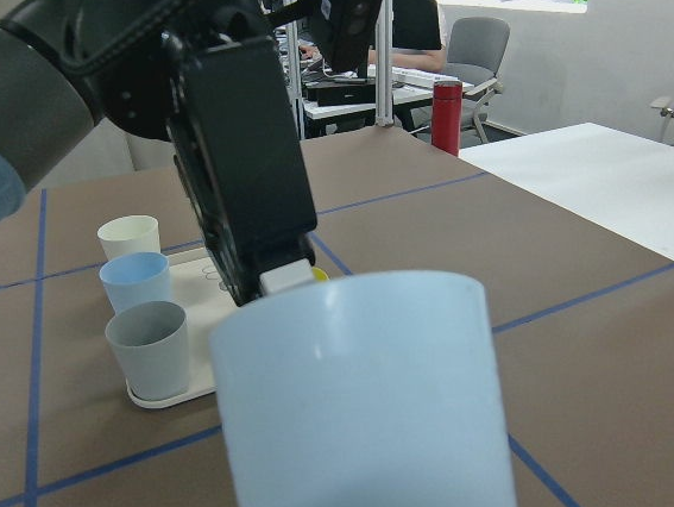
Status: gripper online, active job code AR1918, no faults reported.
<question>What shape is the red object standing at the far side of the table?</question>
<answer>A tall cylinder</answer>
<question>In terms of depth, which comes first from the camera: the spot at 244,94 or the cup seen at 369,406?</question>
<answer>The cup seen at 369,406.</answer>
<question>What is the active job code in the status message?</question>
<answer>The active job code is AR1918.</answer>
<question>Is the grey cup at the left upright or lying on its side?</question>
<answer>The grey cup is standing upright.</answer>
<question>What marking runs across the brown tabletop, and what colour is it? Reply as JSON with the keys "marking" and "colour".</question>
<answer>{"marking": "lines", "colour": "blue"}</answer>
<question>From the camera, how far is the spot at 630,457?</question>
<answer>47.3 centimetres.</answer>
